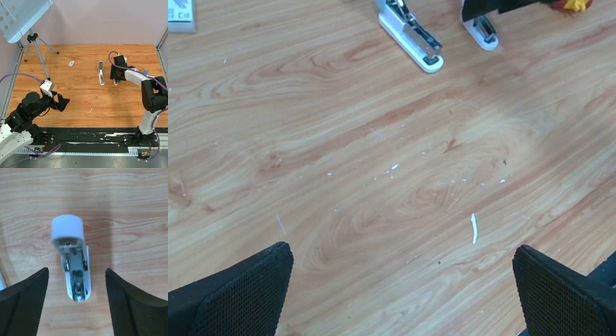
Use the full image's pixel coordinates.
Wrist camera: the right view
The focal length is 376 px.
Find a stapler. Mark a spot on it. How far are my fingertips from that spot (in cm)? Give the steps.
Where the fingertips would meet: at (401, 249), depth ≈ 14.9 cm
Stapler: at (411, 33), depth ≈ 45.2 cm
Ahead = object depth − fingertip depth = 45.2 − 14.9 = 30.3 cm
Right of the fingertips ≈ 1.0 cm
Down from the fingertips ≈ -22.4 cm
Total distance = √(ahead² + right² + down²) = √(30.3² + 1.0² + (-22.4)²) = 37.7 cm
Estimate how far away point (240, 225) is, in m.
0.345
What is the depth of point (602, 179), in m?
0.463
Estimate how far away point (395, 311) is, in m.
0.348
